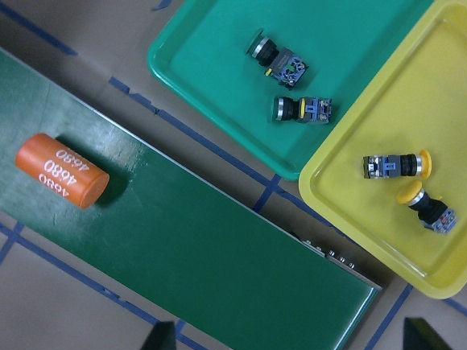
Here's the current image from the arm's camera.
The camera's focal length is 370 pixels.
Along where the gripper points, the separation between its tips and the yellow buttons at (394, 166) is 32 centimetres.
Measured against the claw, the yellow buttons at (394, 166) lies right.
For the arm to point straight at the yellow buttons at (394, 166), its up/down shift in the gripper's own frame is 6 centimetres up.
